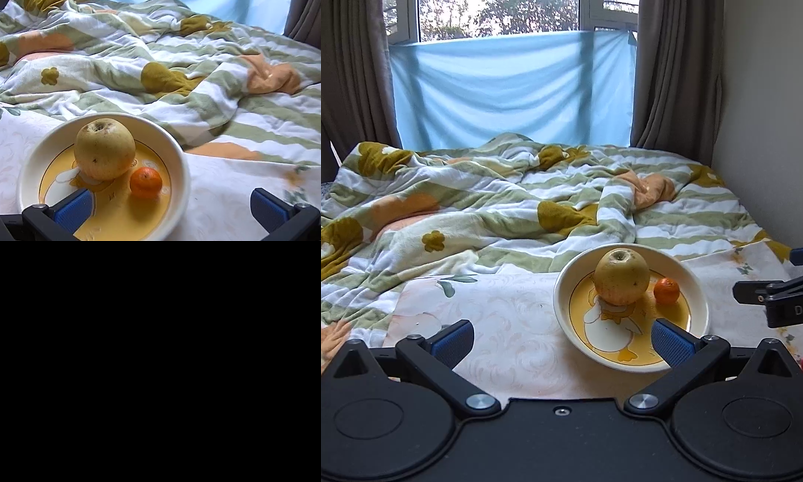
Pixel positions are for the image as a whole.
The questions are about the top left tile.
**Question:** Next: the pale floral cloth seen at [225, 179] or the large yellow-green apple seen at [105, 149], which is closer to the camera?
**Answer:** The large yellow-green apple

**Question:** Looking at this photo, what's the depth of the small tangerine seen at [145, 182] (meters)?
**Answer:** 0.249 m

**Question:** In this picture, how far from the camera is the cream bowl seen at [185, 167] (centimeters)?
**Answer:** 26.0 cm

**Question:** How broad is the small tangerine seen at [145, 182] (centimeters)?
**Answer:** 3.5 cm

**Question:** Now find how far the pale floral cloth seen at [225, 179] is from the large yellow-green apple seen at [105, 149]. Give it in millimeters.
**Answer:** 147 mm

